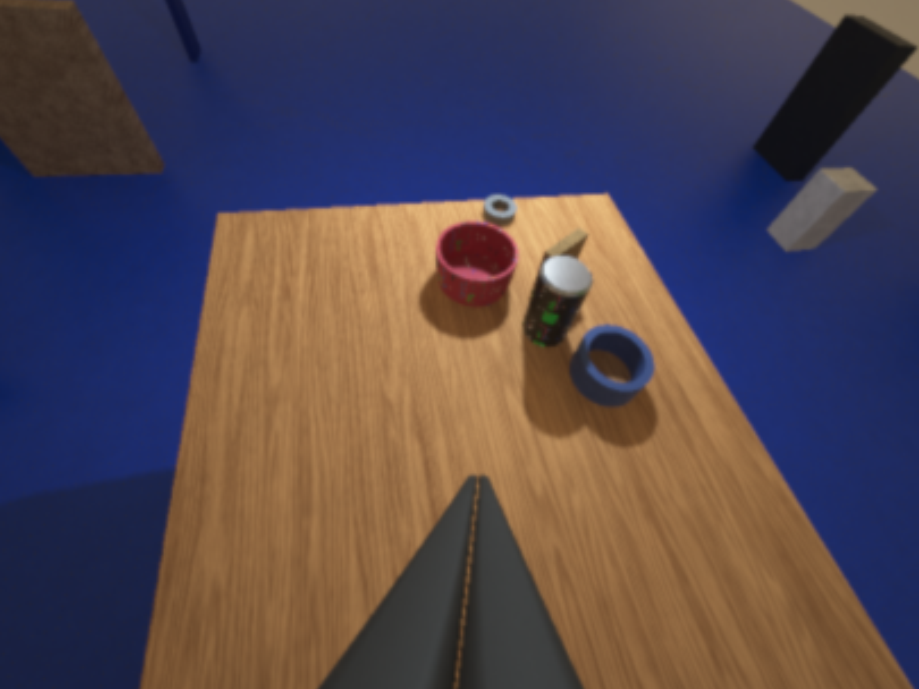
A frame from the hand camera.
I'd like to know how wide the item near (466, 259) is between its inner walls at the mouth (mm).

108mm

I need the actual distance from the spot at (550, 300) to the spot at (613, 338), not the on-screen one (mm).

126mm

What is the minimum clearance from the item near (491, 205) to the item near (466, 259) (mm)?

76mm

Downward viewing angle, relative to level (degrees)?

58 deg

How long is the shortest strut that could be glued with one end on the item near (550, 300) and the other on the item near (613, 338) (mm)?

22mm

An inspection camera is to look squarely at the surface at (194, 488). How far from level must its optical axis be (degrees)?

90 deg

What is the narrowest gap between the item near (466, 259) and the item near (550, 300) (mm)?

43mm

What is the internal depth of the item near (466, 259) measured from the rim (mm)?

61mm

